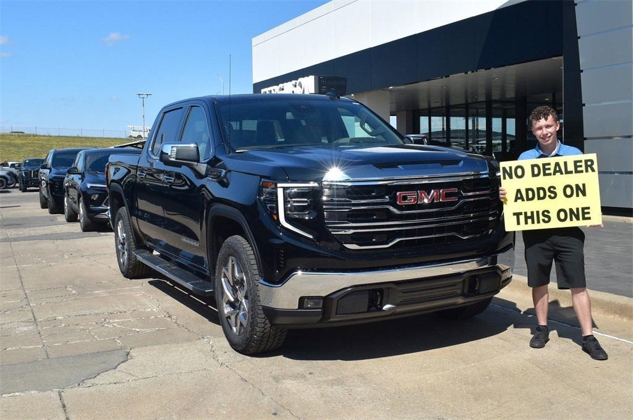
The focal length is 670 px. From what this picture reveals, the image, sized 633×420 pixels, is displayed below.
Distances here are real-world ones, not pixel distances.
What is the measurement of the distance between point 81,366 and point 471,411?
9.33 ft

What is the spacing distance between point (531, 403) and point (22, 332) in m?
4.39

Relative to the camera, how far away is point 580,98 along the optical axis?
14086 millimetres

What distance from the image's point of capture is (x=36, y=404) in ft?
13.8

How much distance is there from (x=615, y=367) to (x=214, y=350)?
2962mm

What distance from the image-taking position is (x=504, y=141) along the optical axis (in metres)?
28.9

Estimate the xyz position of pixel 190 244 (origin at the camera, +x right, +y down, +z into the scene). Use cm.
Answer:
(-114, 32, 610)

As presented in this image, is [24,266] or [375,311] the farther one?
[24,266]

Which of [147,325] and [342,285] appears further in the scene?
[147,325]

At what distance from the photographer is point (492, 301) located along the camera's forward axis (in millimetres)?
6812

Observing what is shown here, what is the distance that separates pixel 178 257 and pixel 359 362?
2.37 metres

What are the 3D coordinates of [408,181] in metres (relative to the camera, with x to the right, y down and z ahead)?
(0.64, -0.19, 4.62)

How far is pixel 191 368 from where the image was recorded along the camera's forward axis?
4.87 m

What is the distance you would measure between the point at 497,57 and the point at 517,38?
2.96 feet

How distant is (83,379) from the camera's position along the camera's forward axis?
15.4 feet

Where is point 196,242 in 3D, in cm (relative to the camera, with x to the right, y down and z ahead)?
(-106, 29, 591)

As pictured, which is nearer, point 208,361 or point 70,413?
point 70,413

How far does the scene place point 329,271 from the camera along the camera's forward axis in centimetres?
447

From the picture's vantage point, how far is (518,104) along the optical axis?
28.1m

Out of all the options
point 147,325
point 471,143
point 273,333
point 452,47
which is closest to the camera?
point 273,333

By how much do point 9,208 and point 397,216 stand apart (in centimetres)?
2101

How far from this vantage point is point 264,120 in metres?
5.95

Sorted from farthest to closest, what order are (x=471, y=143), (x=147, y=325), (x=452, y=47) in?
(x=471, y=143), (x=452, y=47), (x=147, y=325)
